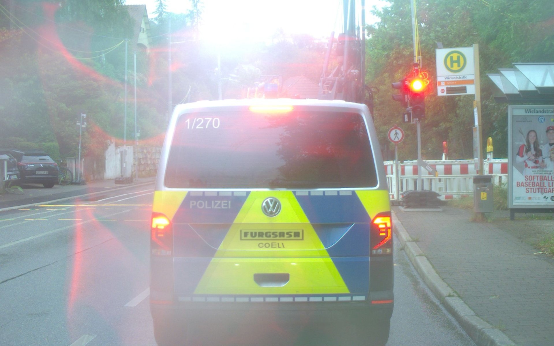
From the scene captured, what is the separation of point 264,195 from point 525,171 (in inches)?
512

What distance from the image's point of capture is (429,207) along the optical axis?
72.6ft

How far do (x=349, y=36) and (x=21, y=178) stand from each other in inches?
1097

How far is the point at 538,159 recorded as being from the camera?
1895 centimetres

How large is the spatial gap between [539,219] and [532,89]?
254cm

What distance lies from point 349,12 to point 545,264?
46.1m

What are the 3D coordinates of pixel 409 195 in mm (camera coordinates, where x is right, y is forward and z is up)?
(3084, 22624, -590)

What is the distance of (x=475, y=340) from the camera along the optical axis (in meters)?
7.98

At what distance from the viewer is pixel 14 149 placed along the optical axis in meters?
34.8

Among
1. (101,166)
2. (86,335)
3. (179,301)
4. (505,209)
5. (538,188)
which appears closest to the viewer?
(179,301)

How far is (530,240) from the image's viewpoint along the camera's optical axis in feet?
50.9

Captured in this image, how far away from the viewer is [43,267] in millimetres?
13126

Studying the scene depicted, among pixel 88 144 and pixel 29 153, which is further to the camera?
pixel 88 144

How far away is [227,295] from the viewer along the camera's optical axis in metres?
7.00

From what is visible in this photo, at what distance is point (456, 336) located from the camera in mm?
8410

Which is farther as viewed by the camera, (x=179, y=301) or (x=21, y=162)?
(x=21, y=162)

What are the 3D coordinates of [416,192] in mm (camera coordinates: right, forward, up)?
(3236, 22688, -522)

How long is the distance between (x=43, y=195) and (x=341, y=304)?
26.0 meters

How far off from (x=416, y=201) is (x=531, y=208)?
371cm

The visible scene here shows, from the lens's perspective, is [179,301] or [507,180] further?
[507,180]

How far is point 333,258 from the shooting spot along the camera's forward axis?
6990mm

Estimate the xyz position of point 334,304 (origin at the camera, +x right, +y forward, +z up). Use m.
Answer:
(0.42, 7.01, -0.95)

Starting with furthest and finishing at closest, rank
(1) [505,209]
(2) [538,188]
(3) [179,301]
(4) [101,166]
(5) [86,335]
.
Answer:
(4) [101,166], (1) [505,209], (2) [538,188], (5) [86,335], (3) [179,301]
